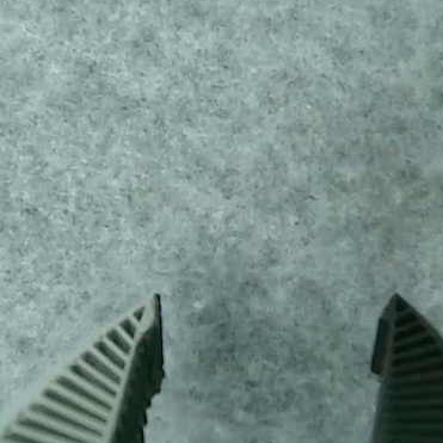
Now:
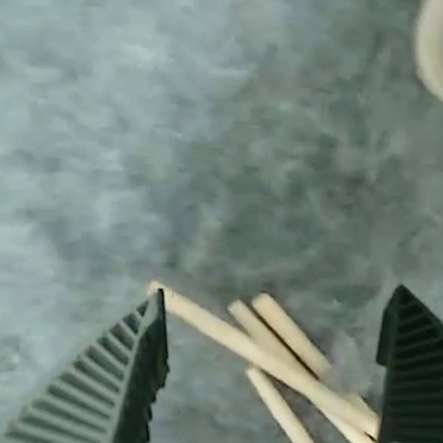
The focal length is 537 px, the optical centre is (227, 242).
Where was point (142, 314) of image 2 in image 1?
on the gripper
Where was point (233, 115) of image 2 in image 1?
out of view
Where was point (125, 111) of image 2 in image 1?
out of view
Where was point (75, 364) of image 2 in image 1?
on the gripper
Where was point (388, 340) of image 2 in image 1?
on the gripper
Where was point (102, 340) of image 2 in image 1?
on the gripper
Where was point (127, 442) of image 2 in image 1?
on the gripper
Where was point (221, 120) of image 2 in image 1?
out of view
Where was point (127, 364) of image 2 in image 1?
on the gripper
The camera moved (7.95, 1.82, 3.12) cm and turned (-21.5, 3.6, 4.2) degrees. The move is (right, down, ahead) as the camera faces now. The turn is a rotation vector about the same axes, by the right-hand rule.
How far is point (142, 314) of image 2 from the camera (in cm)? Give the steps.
In image 1: it moves with the camera, so can't triangulate
Estimated depth ≈ 11.8 cm
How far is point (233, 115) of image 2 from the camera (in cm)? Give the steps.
In image 1: out of view, so can't triangulate
Estimated depth ≈ 14.1 cm
